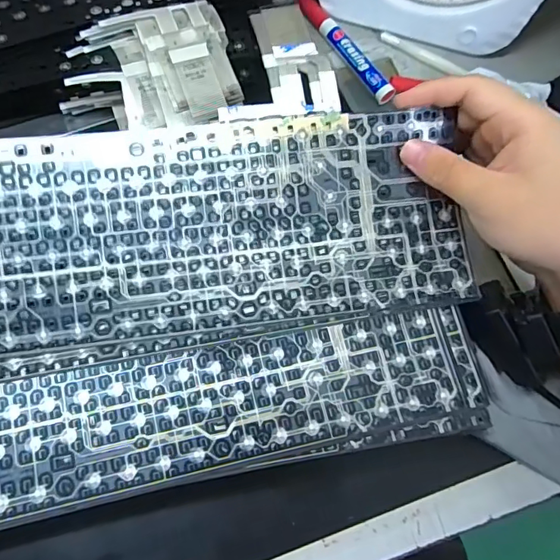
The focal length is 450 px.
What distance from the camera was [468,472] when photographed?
332 mm

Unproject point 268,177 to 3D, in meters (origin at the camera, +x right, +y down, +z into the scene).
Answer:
(-0.009, -0.062, 0.274)

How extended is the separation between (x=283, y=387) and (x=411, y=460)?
113 mm

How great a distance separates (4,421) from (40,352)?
0.040 metres

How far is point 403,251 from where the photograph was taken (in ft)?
0.967

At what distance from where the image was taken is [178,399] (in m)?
0.252

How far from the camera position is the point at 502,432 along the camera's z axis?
13.26 inches

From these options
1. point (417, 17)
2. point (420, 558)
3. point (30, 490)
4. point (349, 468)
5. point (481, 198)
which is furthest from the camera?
point (420, 558)

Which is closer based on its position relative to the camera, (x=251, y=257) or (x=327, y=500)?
(x=251, y=257)

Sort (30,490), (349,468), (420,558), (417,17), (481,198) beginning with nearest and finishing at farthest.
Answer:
(30,490)
(481,198)
(349,468)
(417,17)
(420,558)

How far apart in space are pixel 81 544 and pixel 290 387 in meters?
0.156

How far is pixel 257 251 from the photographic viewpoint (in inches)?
10.76

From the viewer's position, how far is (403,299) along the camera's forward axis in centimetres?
29.0

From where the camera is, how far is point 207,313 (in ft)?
0.862

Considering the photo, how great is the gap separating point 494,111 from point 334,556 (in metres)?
0.279

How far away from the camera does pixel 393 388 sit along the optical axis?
278mm

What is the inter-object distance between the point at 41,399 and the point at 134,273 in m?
0.087

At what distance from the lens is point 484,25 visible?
444 millimetres

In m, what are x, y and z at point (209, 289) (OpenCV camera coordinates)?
(-0.043, 0.005, 0.265)

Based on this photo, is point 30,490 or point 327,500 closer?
point 30,490

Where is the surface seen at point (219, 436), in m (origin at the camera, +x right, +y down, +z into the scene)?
(-0.035, 0.087, 0.251)

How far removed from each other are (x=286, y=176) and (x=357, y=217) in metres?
0.051
